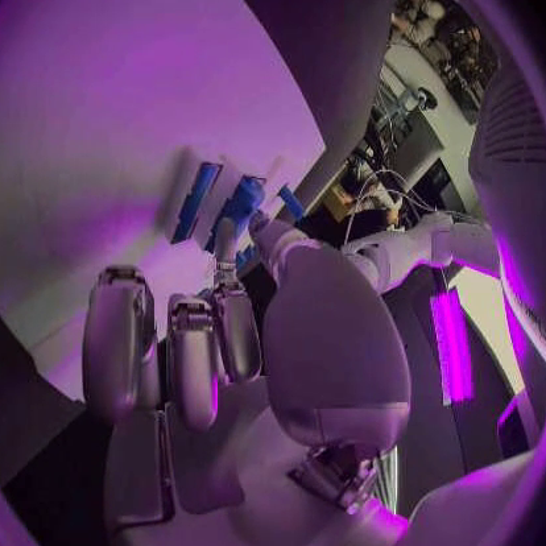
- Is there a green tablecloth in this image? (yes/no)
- No
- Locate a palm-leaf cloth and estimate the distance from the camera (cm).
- This image doesn't seem to have a palm-leaf cloth in it.
